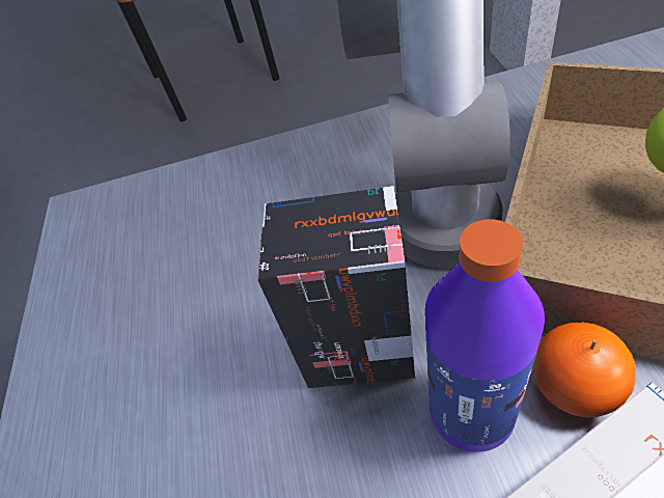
The range from the camera to the box at 339,285 is 329 mm.
The range from the camera to the spot at pixel 520,58 is 1598 mm.
The range from the camera to the bottle at 481,338 is 273 mm.
The range from the camera to the spot at pixel 81,142 is 1866 mm.
The range from the camera to the spot at pixel 199,464 is 419 mm.
The range from the camera to the spot at pixel 47,399 is 482 mm.
Measured from the camera, the farther of the spot at pixel 257,311 and the spot at pixel 74,182 is the spot at pixel 74,182.
The distance between the camera and the spot at pixel 570,212 comes out to 518 mm.
